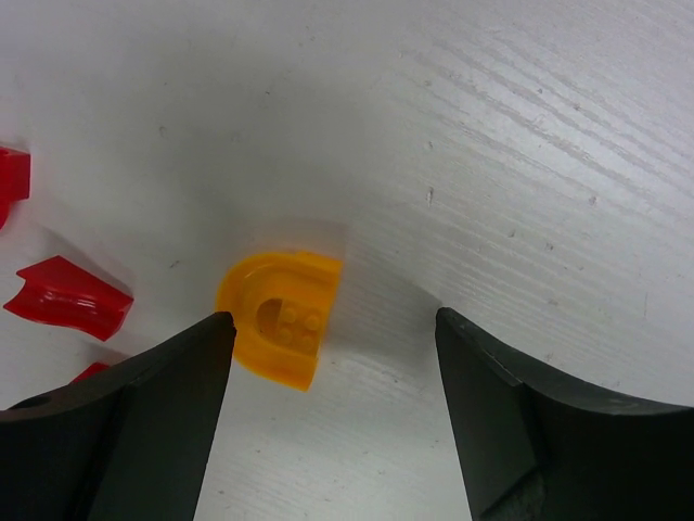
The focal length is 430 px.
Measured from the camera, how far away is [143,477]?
8.5cm

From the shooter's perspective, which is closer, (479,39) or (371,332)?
(479,39)

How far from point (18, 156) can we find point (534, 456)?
0.171 meters

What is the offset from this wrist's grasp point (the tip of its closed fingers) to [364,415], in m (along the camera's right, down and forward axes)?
(0.011, 0.039, 0.016)

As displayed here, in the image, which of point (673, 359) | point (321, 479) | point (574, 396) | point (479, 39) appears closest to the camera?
point (574, 396)

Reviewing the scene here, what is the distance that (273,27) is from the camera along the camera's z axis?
0.419 feet

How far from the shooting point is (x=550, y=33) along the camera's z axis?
0.123 m

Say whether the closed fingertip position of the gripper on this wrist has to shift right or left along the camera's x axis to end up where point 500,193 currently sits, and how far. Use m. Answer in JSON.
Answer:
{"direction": "right", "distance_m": 0.054}

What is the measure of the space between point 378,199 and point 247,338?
68 mm

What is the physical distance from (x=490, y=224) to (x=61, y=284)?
14.7 centimetres

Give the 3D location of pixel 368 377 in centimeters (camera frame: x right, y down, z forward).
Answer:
(0.7, 4.2, 16.0)

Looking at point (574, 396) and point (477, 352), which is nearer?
point (574, 396)

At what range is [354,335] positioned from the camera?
156 millimetres

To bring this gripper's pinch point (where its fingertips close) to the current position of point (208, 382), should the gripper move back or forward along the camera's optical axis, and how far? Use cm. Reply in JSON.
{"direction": "back", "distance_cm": 2.6}

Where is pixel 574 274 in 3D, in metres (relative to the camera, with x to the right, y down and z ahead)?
(0.076, 0.004, 0.144)

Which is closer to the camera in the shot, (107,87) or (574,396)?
(574,396)

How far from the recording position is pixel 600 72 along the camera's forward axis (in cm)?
12.5

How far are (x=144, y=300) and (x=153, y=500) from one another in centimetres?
8.5

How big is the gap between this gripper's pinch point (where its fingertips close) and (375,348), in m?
0.021

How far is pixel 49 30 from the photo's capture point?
13.2 centimetres

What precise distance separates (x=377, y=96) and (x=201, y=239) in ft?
0.250

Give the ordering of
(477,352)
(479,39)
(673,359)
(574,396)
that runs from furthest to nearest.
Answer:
1. (673,359)
2. (479,39)
3. (477,352)
4. (574,396)

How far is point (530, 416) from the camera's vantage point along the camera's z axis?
0.072 metres

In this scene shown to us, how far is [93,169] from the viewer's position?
5.67 inches

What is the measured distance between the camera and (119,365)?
0.096m

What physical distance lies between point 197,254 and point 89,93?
0.202 ft

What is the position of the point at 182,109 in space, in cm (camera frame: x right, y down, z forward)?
(-5.3, -4.9, 13.6)
